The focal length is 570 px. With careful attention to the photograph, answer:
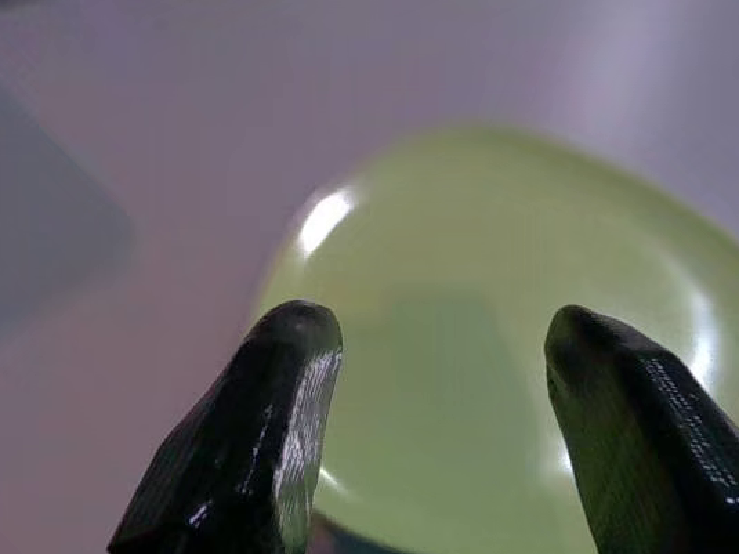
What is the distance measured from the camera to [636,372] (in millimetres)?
72

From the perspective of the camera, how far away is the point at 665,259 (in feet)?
0.759

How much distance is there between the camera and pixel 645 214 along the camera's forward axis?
248 millimetres

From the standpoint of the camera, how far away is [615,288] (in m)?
0.223

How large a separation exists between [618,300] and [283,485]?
7.41 inches

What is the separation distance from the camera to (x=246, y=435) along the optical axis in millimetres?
65

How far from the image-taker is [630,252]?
23.5 centimetres

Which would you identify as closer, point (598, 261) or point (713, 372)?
point (713, 372)

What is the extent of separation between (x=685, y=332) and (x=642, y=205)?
0.070m

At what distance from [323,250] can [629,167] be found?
15.7cm

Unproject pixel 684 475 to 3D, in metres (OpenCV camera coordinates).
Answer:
(0.034, 0.022, 0.059)

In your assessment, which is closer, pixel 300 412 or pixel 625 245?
pixel 300 412

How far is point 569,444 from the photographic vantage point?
0.309 feet

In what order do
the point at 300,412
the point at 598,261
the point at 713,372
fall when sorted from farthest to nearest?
the point at 598,261
the point at 713,372
the point at 300,412

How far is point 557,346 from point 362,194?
17.9 cm

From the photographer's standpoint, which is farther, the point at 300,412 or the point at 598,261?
the point at 598,261

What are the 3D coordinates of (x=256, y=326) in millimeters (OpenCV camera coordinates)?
(-17, 8, 88)

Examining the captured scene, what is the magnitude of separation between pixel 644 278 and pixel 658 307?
0.59 inches

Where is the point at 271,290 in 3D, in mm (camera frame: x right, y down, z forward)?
(-40, 6, 229)

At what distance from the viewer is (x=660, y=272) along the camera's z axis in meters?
0.227

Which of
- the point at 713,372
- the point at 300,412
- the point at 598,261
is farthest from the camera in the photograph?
the point at 598,261

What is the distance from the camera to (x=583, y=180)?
26.5 cm
